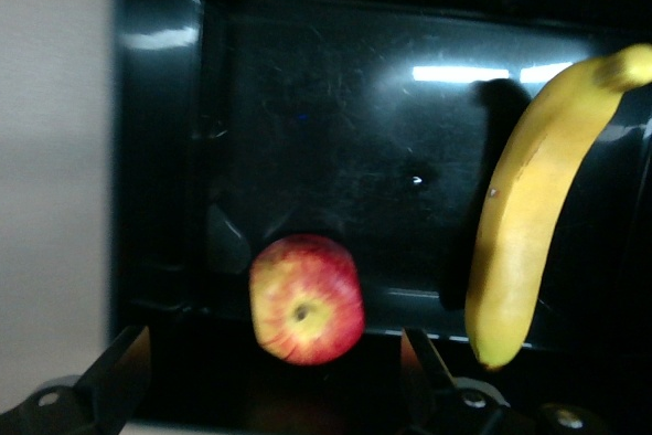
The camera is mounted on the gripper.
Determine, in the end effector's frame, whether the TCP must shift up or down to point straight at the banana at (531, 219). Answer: up
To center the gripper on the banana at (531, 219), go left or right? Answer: right
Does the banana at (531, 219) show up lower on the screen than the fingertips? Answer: nope
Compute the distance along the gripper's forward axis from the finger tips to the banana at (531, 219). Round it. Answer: about 9 cm
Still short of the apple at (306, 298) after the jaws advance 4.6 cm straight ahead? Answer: yep
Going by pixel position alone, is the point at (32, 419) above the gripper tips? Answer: nope
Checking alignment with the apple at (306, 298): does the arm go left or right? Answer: right
